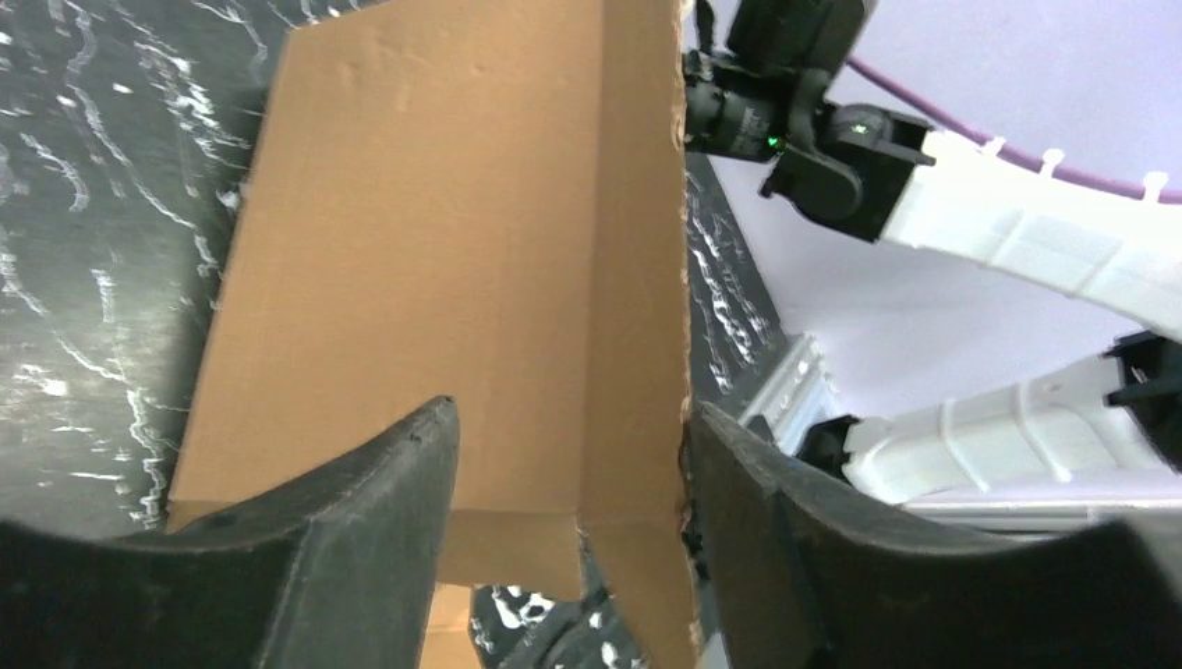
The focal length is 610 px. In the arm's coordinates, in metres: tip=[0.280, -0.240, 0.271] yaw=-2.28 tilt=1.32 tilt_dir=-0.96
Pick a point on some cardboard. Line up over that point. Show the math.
Cardboard: at (457, 258)
Going straight down, the gripper lands at: (249, 485)
Gap right in the image ~ 0.008 m
Gap up in the image ~ 0.072 m
Image right, in the arm's axes = (cos(yaw), sin(yaw)) = (cos(-2.28), sin(-2.28)) = (-0.651, -0.759)
Image up, in the arm's axes = (-sin(yaw), cos(yaw)) = (0.759, -0.651)
Move = gap right * image right + gap up * image up = 0.008 * (-0.651, -0.759) + 0.072 * (0.759, -0.651) = (0.049, -0.053) m
Goal = tip + move = (0.280, -0.240) + (0.049, -0.053) = (0.329, -0.293) m
Length of the move = sqrt(0.049**2 + (-0.053)**2) = 0.072 m
Lined up already (within 0.02 m)? 0.072 >= 0.02, so no
